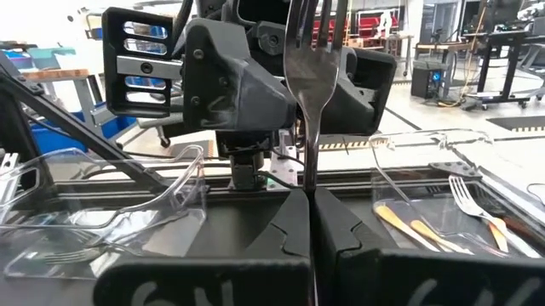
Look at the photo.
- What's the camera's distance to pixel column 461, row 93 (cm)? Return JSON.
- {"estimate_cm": 405.9}
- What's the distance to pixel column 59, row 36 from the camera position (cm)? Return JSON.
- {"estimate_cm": 326.9}
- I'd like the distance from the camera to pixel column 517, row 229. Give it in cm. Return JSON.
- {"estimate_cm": 33.2}
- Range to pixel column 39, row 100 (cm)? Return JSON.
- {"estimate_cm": 39.8}
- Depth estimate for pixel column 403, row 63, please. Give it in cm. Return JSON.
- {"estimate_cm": 479.0}
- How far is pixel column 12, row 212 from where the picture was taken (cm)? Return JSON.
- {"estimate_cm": 41.9}
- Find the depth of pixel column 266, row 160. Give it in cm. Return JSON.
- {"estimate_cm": 53.3}
